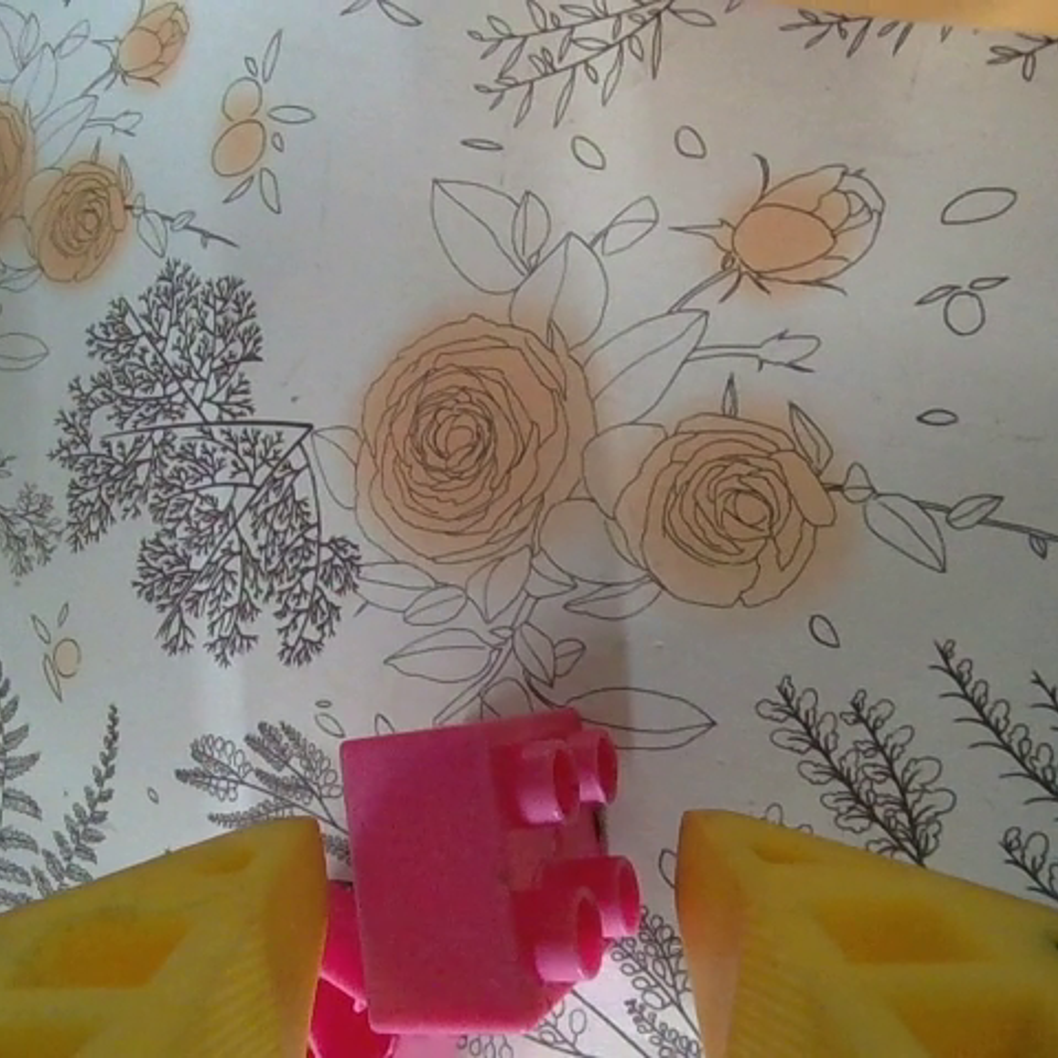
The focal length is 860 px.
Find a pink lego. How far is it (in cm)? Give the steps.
Pixel: (492, 891)
Edge pixels: (356, 892), (627, 860)
Size in the image = √((627 - 356)² + (892 - 860)²) = 273 px
True size ≈ 3.0 cm
Depth = focal length × true size / size in the image = 860 × 3.0 / 273 = 9.5 cm
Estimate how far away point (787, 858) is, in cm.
7.8
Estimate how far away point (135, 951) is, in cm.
7.2
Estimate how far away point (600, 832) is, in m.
0.117
